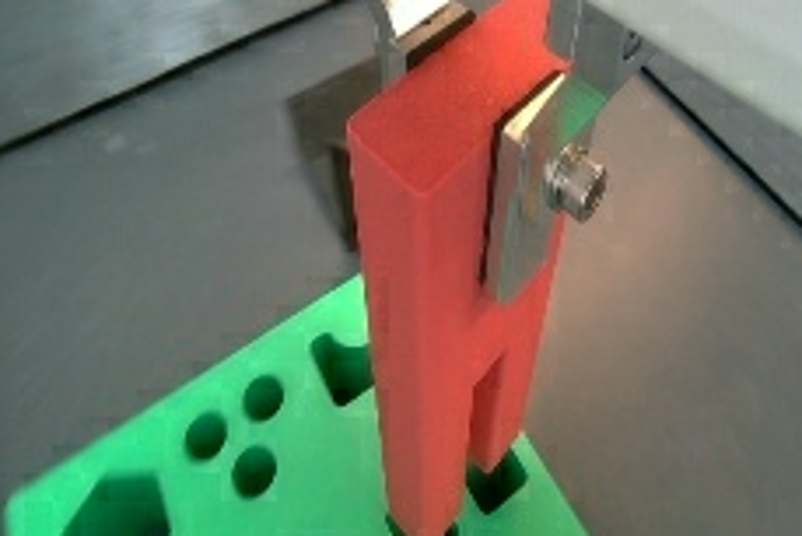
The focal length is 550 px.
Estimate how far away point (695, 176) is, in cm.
42.1
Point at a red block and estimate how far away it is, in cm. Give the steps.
Location: (453, 366)
Endpoints: (448, 524), (458, 40)
Apparent size = √((458 - 448)² + (524 - 40)²) = 484 px
Physical size ≈ 14.3 cm
Distance from the camera = focal length × physical size / apparent size = 550 × 14.3 / 484 = 16.2 cm
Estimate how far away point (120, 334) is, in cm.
37.0
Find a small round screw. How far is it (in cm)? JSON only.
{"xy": [576, 183], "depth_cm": 11.5}
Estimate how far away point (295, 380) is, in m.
0.292
